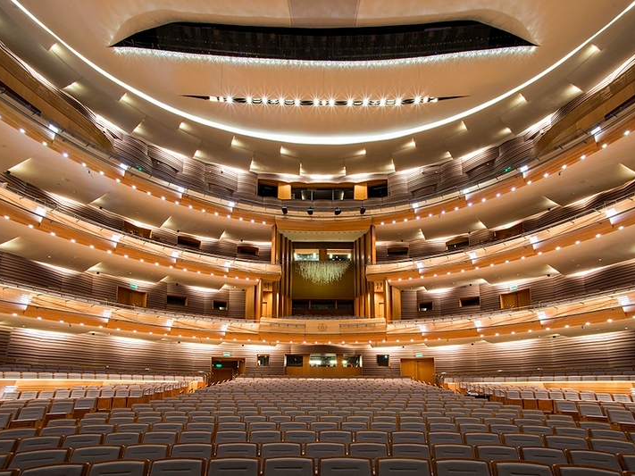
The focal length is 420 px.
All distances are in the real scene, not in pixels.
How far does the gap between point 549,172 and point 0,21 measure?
21.4 meters

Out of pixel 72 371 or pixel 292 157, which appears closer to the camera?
pixel 72 371

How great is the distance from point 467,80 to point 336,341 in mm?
13463

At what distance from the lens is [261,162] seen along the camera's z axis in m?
25.8

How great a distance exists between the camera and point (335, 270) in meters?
25.6

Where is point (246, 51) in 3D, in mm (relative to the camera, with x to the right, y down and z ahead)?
(-2989, -7831, 17863)

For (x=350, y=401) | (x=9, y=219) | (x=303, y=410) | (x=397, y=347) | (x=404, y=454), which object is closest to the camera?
(x=404, y=454)

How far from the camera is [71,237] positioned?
16.0 meters

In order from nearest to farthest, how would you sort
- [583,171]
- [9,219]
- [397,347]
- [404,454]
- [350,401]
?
[404,454], [350,401], [9,219], [583,171], [397,347]

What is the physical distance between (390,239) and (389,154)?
5.04m

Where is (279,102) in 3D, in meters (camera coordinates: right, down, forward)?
(-1.80, -6.56, 20.55)

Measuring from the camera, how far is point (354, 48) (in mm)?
18101

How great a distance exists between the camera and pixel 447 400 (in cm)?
889

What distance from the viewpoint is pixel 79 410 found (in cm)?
832

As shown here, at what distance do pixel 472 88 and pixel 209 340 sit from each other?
16.7m

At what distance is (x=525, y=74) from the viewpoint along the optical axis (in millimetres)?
18324

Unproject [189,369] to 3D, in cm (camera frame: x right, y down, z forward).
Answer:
(-639, 658, 2139)

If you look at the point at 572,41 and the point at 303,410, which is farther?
the point at 572,41

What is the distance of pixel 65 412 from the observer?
7581mm

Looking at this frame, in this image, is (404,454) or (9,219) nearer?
(404,454)

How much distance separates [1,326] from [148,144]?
11593 millimetres

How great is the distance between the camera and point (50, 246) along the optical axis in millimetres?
16371

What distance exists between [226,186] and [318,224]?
6.49 metres
